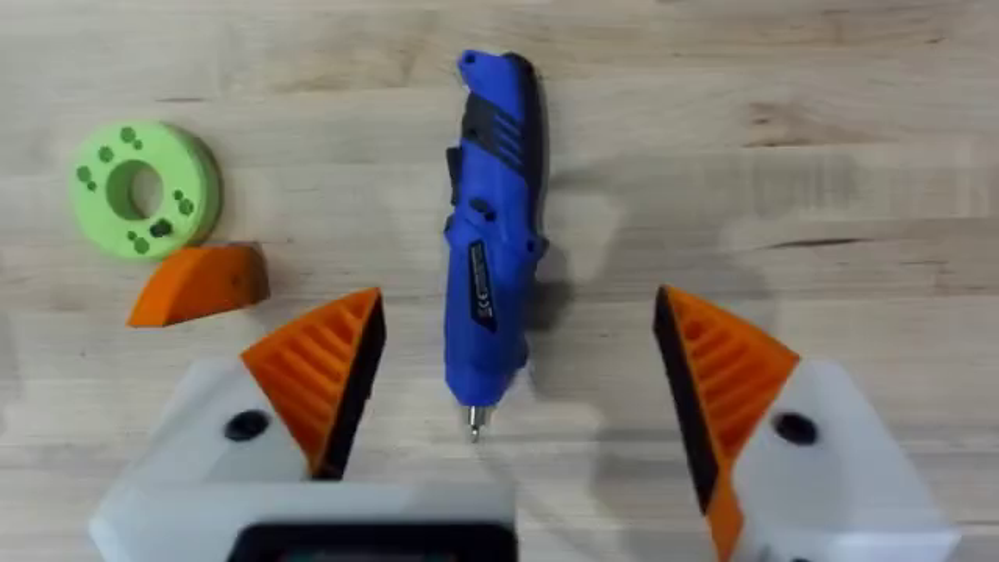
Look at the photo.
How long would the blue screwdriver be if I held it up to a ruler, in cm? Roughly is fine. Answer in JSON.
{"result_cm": 20}
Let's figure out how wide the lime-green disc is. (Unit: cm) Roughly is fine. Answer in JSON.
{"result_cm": 9}
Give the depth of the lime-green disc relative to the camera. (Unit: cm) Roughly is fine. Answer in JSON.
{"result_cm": 37}
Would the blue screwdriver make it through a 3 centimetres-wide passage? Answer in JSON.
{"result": false}
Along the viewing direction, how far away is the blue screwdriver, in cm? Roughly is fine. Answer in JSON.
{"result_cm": 32}
